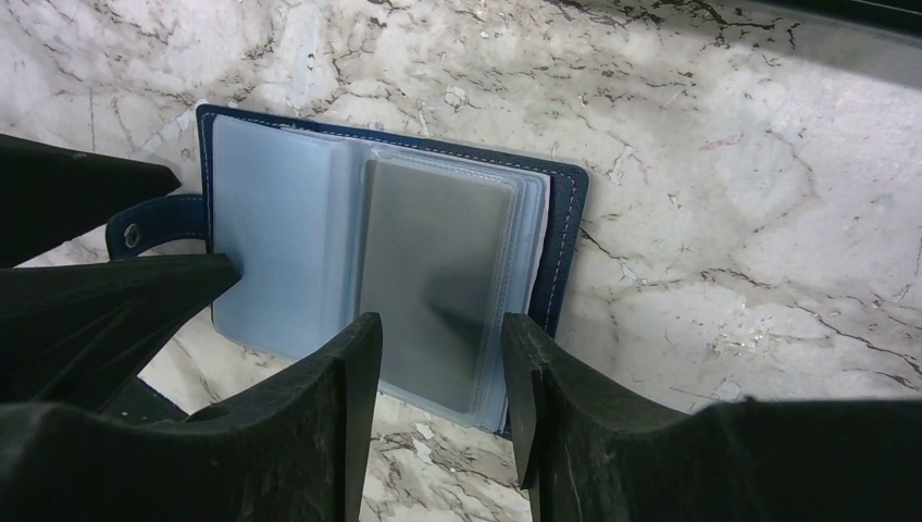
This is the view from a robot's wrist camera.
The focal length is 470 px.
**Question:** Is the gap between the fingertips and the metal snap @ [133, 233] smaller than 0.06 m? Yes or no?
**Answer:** No.

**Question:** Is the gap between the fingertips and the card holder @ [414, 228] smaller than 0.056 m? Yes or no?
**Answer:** Yes.

